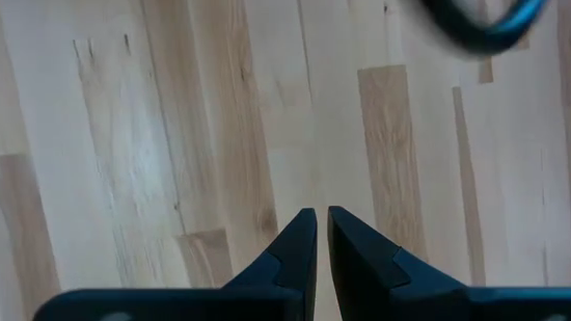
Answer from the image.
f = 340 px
> What's the camera's distance to point 119,187? I need it in cm.
26.1 centimetres.
> What is the distance between point 287,124 and point 119,187, measured point to point? I need it in cm.
14.1 centimetres.
> please estimate depth for point 540,144
I need it in cm.
32.4 centimetres.
